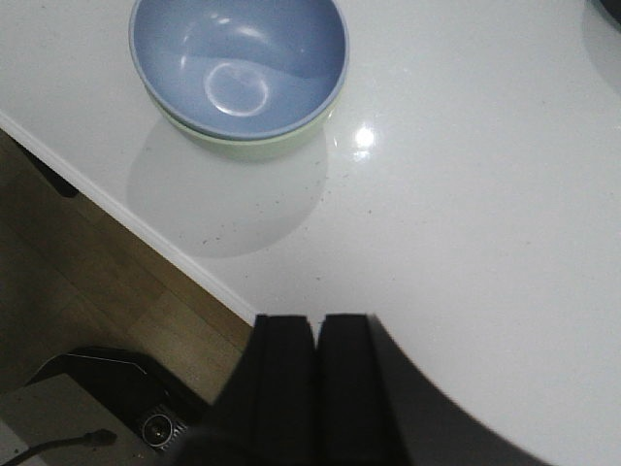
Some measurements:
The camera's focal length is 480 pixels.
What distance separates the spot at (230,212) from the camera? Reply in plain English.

Relative to the camera, the spot at (230,212) sits at a depth of 33.2 cm.

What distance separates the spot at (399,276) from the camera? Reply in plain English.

Relative to the camera, the spot at (399,276) sits at a depth of 31.9 cm.

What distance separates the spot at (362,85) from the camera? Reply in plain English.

Relative to the camera, the spot at (362,85) sits at a depth of 37.9 cm.

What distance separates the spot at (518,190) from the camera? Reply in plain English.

Relative to the camera, the spot at (518,190) sits at a depth of 34.7 cm.

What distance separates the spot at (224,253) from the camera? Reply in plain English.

Relative to the camera, the spot at (224,253) sits at a depth of 32.0 cm.

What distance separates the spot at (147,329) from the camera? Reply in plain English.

Relative to the camera, the spot at (147,329) sits at a depth of 103.2 cm.

